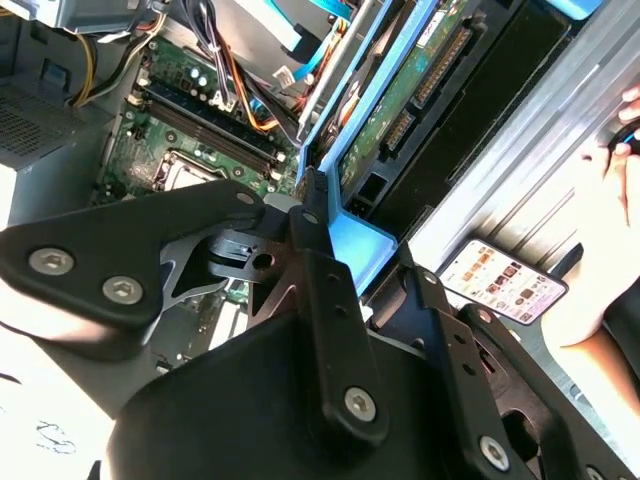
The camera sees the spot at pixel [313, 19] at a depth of 14 in.
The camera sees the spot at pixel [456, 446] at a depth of 3 in.
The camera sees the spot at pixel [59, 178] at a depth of 13 in.
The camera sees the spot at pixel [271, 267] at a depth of 4 in.
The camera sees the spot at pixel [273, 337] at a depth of 3 in.
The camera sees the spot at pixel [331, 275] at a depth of 4 in.
